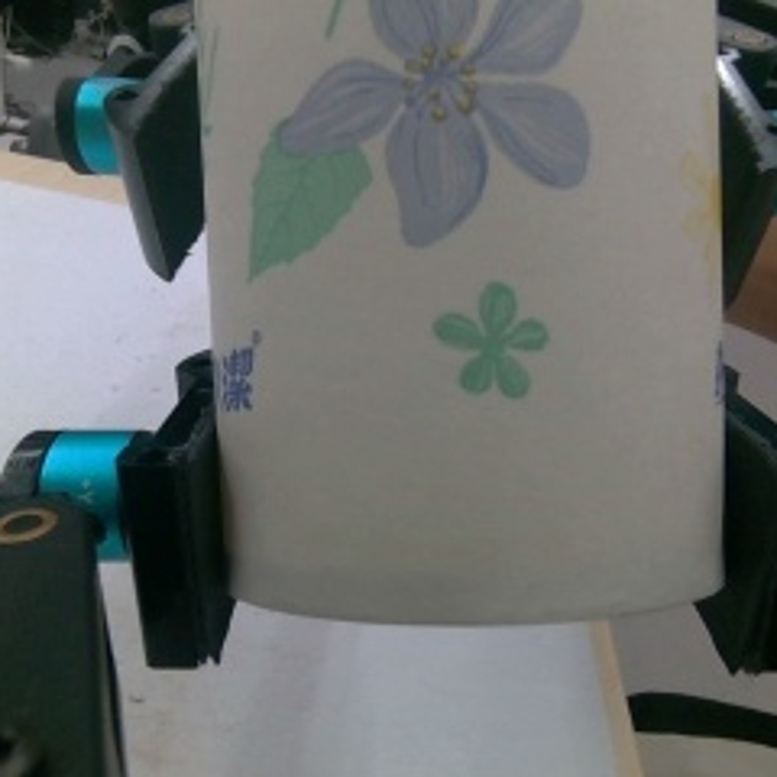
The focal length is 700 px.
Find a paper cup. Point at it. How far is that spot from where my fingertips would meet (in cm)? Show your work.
Where the fingertips would meet: at (450, 426), depth ≈ 11.2 cm
Paper cup: at (461, 305), depth ≈ 5.6 cm
Forward = object depth − fingertip depth = 5.6 − 11.2 = -5.6 cm
Right of the fingertips ≈ -0.4 cm
Down from the fingertips ≈ -1.3 cm
Distance = √(forward² + right² + down²) = √((-5.6)² + (-0.4)² + (-1.3)²) = 5.8 cm
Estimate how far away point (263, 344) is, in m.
0.063
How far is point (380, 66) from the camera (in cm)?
5.7
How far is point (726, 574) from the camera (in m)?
0.071
